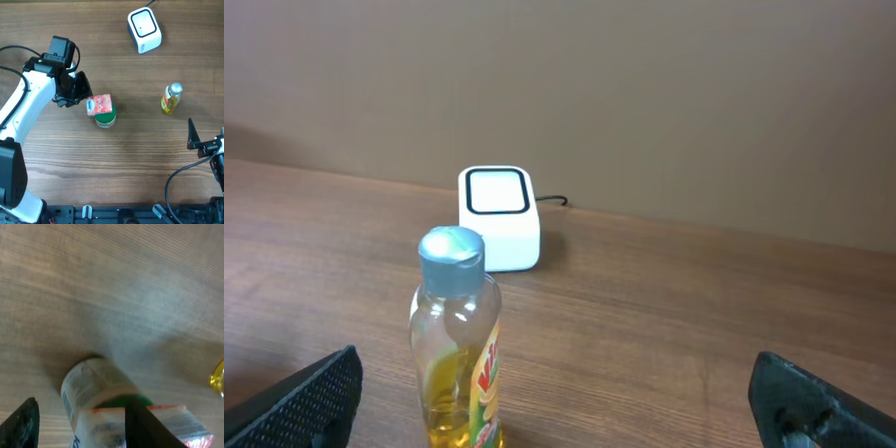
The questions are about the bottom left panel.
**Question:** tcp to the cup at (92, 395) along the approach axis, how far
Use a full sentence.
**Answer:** For the fingertips to be even with the cup at (92, 395), the arm must advance 4.7 centimetres.

